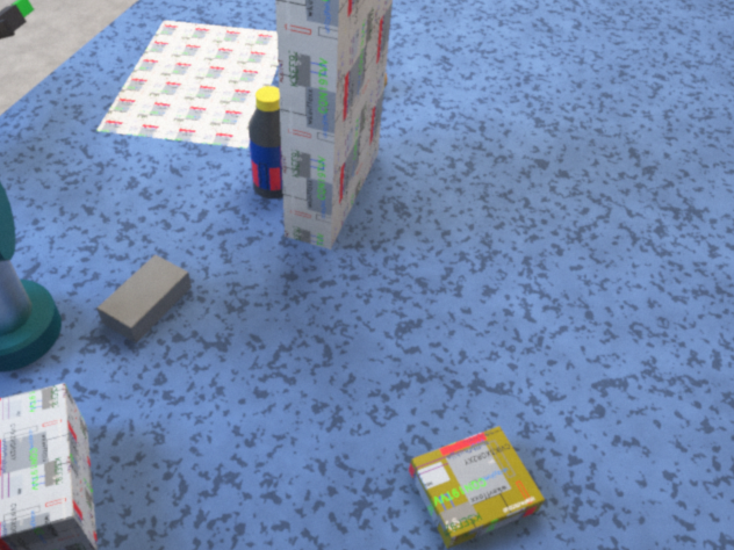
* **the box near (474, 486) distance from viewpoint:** 23.1 inches
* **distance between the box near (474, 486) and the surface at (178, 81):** 28.3 inches
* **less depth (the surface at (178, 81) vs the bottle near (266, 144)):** The bottle near (266, 144)
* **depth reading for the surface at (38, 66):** 83.3 inches
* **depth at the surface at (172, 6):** 44.6 inches
